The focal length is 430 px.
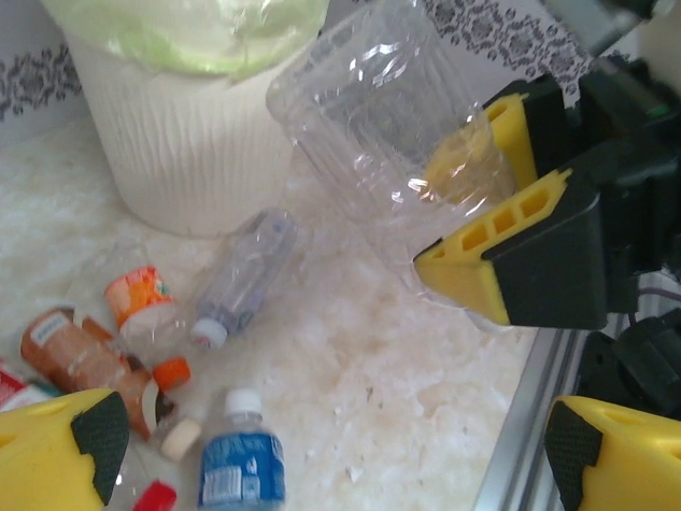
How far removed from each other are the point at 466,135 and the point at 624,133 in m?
0.052

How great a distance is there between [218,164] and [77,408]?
0.380 meters

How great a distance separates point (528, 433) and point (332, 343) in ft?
0.724

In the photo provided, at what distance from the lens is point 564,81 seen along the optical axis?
586mm

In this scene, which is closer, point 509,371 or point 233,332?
point 233,332

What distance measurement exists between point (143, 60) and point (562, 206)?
0.331 m

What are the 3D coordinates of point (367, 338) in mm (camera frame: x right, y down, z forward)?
(29, 91, 466)

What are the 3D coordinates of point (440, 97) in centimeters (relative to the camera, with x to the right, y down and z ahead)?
(3.6, -5.7, 15.4)

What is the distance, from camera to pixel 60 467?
0.234 ft

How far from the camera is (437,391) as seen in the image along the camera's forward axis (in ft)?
1.442

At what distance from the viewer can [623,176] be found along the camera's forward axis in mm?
124

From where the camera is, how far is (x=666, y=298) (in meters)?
0.596

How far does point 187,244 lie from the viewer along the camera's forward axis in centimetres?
50.4

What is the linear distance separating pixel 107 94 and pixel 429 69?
342 millimetres

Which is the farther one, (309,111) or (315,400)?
(315,400)

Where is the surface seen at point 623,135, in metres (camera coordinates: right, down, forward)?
(0.091, -0.039, 0.136)

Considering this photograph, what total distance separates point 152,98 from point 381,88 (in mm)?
291

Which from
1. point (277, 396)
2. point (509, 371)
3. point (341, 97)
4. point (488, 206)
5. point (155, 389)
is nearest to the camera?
point (341, 97)

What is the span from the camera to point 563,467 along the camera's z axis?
8.9 centimetres

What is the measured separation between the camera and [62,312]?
351 mm

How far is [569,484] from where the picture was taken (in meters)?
0.086

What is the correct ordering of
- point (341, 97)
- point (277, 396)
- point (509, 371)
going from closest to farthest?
point (341, 97)
point (277, 396)
point (509, 371)

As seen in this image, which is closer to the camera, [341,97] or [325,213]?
[341,97]
